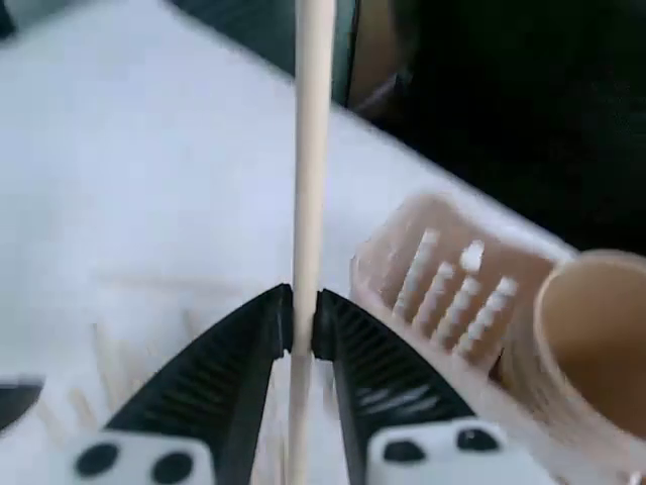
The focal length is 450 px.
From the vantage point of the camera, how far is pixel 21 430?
0.972 ft

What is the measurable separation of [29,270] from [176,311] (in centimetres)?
12.7

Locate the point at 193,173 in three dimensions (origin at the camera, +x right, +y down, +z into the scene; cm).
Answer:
(-13.7, -6.9, 45.4)

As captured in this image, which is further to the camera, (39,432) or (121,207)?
(121,207)

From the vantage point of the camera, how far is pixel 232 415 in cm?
8.5

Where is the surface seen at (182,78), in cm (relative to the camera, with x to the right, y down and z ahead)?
(-17.9, -19.7, 54.8)

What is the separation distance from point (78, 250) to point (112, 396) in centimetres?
13.8

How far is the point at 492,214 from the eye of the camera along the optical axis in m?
0.456

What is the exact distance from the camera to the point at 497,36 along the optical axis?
1.747 feet

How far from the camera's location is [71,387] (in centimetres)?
31.7

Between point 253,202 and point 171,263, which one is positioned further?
point 253,202

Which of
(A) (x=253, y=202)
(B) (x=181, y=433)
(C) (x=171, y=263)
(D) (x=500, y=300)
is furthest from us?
(A) (x=253, y=202)

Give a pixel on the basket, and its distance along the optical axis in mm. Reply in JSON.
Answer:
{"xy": [444, 273], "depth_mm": 279}

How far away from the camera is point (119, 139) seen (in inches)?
18.61

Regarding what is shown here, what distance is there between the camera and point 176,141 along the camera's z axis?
479mm

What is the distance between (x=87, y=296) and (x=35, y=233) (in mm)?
85

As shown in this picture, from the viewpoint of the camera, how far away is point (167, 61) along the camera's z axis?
56.6 cm

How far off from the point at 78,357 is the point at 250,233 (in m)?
0.165
